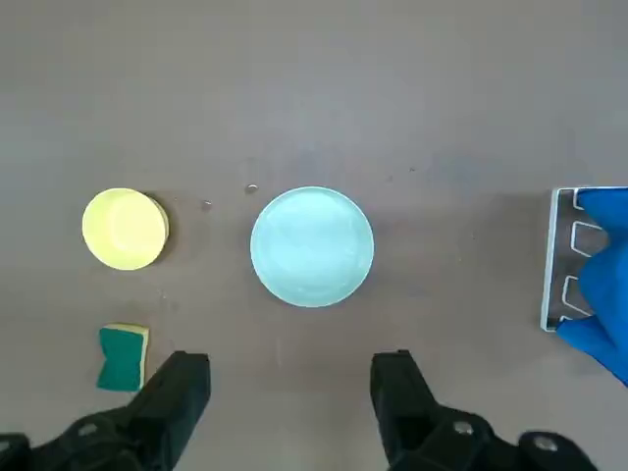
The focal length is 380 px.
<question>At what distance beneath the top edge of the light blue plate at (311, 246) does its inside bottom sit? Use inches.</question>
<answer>0.6</answer>
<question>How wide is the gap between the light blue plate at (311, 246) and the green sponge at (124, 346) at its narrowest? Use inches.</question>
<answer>8.0</answer>
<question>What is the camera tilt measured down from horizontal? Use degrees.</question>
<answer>80</answer>
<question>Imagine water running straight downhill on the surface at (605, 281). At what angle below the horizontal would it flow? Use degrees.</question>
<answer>89</answer>
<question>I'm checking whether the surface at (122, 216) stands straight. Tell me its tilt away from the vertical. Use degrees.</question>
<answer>86</answer>
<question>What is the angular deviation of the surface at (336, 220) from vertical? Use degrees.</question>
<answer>88</answer>
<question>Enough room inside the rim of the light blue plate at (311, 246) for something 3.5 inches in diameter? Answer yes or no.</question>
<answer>yes</answer>
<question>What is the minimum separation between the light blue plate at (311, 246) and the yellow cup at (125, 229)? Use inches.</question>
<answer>4.6</answer>
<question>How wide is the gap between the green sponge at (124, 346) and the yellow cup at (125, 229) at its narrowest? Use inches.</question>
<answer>4.1</answer>
